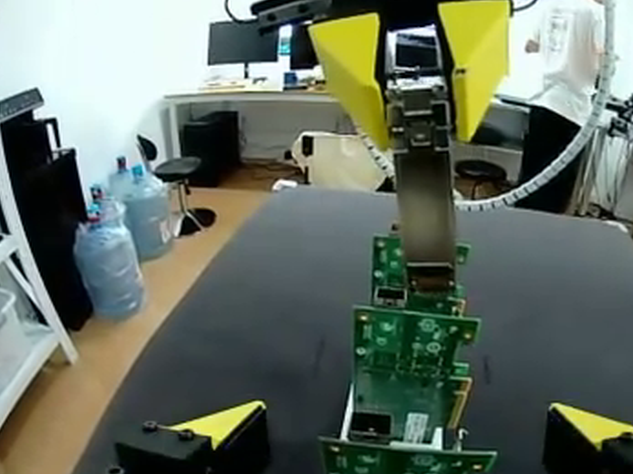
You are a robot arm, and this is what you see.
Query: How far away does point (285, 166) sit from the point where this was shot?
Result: About 315.3cm
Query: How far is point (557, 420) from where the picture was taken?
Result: About 7.7cm
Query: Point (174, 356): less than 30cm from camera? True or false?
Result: False
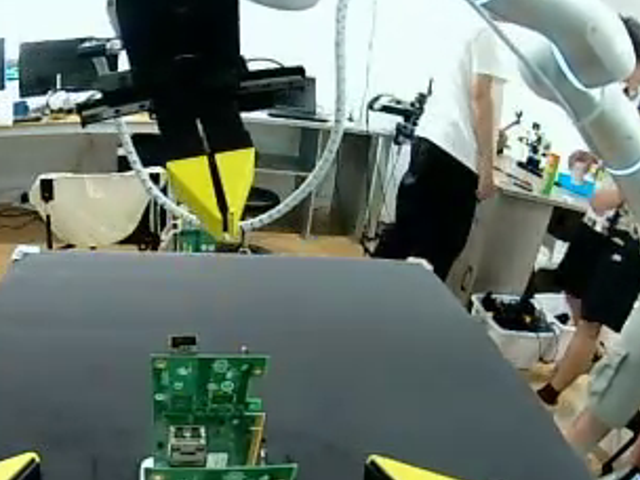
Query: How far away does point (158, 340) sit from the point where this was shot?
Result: About 45.5cm
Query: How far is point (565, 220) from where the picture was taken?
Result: About 223.0cm
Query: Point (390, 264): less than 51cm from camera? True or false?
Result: False
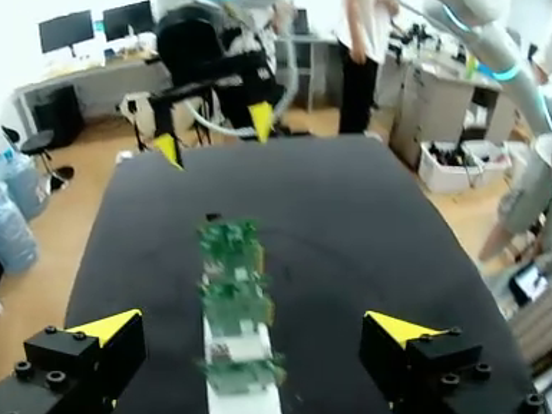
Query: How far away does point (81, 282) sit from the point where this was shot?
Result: About 40.6cm
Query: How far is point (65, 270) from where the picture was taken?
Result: About 127.6cm
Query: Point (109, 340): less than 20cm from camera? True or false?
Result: True
